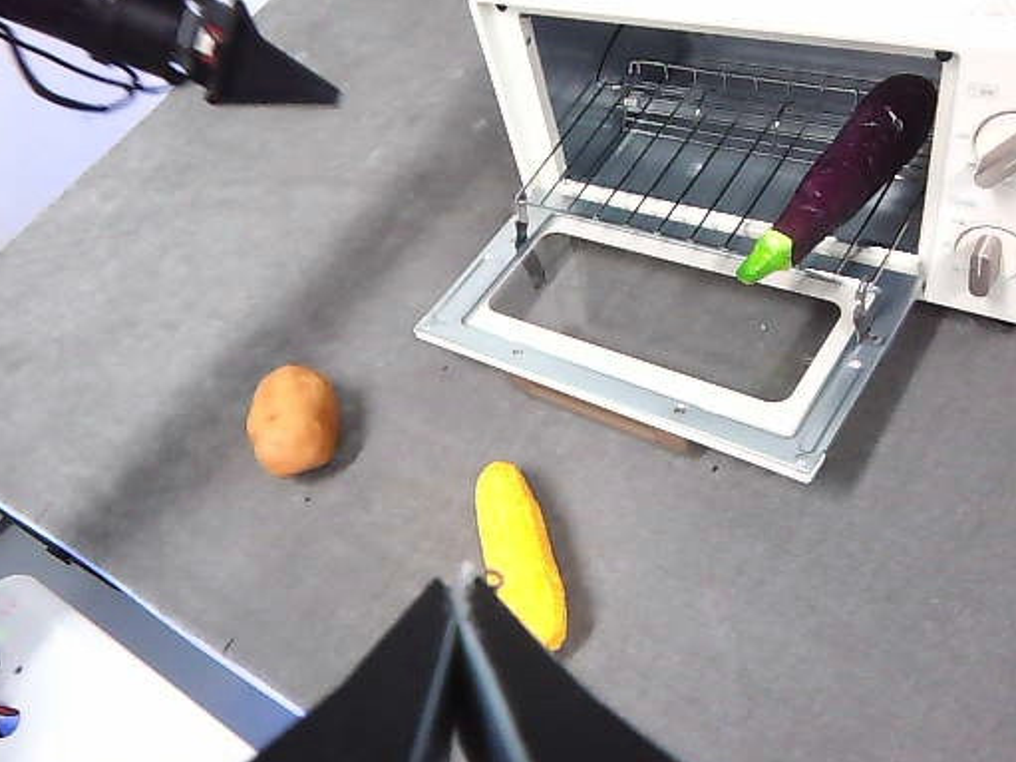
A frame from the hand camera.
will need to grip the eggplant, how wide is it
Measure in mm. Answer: 36 mm
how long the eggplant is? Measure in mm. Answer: 139 mm
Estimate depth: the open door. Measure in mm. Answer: 631 mm
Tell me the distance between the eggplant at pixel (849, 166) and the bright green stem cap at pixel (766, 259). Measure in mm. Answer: 69 mm
